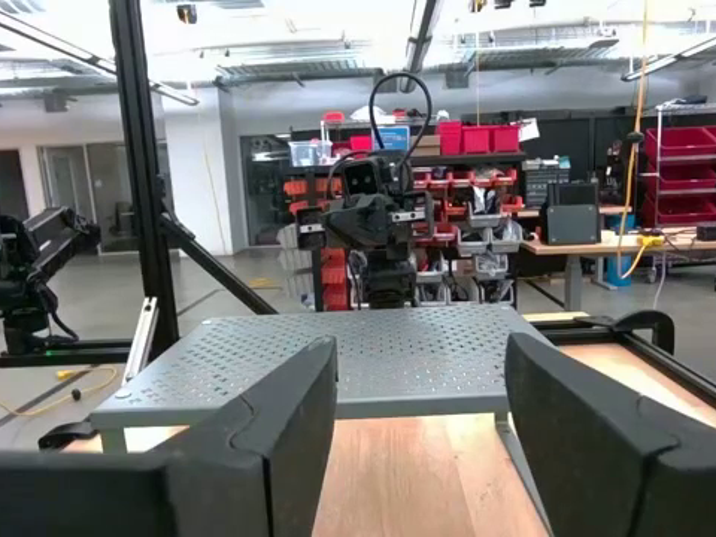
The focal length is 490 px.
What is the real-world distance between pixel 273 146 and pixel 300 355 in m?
5.599

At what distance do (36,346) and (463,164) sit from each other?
2.089 meters

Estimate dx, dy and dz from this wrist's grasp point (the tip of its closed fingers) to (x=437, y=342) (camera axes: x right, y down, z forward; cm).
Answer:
(5.4, 4.3, 29.1)

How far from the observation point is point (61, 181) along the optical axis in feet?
17.145

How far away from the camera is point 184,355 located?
405 millimetres

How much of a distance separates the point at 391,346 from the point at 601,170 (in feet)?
17.319

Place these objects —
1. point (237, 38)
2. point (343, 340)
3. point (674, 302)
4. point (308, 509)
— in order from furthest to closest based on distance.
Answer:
1. point (237, 38)
2. point (674, 302)
3. point (343, 340)
4. point (308, 509)

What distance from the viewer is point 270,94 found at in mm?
5446

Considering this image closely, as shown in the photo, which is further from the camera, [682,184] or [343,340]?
[682,184]

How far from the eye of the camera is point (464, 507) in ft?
1.288

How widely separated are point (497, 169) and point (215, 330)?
2192 millimetres

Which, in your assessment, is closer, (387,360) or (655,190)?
(387,360)

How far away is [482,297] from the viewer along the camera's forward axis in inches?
95.87

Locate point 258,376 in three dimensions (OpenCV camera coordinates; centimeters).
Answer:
(-7.3, 7.9, 35.1)

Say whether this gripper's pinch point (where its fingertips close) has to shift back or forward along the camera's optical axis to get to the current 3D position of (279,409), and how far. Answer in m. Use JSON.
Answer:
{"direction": "back", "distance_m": 0.039}

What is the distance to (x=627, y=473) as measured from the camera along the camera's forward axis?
61 millimetres

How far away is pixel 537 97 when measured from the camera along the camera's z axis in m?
5.189

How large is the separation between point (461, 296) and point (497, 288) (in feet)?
0.608

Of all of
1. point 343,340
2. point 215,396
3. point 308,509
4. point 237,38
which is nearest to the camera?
point 308,509

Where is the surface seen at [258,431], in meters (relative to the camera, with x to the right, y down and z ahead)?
(-0.013, 0.021, 0.063)

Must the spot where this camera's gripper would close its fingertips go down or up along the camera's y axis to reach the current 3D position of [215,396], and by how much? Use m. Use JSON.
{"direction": "down", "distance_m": 0.067}

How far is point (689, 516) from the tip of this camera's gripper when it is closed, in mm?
63

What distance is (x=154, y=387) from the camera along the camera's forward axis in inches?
13.44

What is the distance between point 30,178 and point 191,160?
1.684 metres

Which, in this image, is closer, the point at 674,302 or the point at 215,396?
the point at 215,396

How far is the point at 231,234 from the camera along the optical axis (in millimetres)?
5481

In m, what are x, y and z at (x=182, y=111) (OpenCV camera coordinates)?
(-1.967, -1.766, 5.399)
